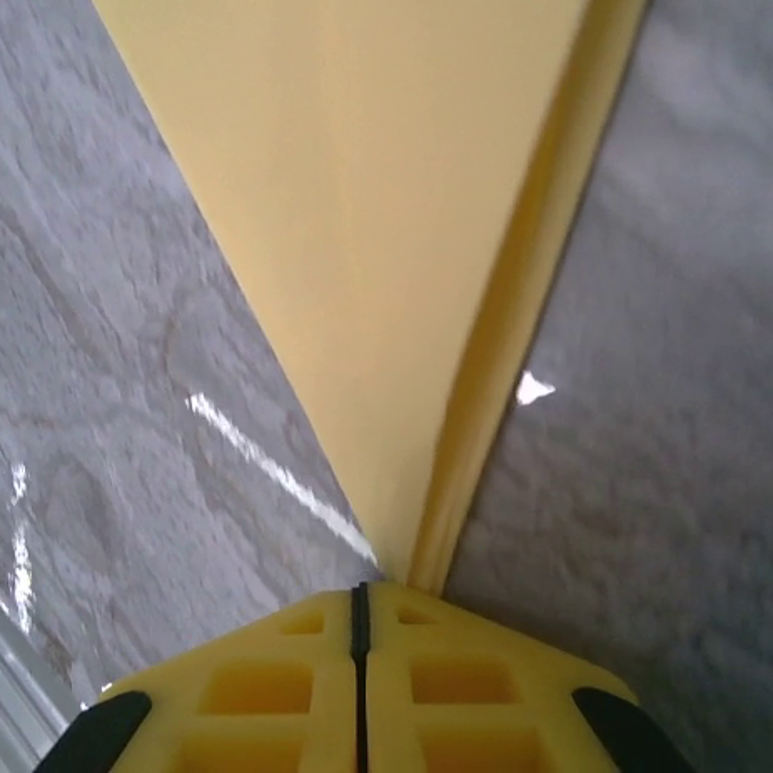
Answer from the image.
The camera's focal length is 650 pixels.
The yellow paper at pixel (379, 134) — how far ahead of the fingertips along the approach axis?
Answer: 0.3 inches
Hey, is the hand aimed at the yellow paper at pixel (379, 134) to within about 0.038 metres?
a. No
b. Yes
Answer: a.
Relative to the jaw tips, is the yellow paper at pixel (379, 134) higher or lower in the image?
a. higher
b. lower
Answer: a.
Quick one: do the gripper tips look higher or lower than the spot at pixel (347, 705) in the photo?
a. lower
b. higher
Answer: b.
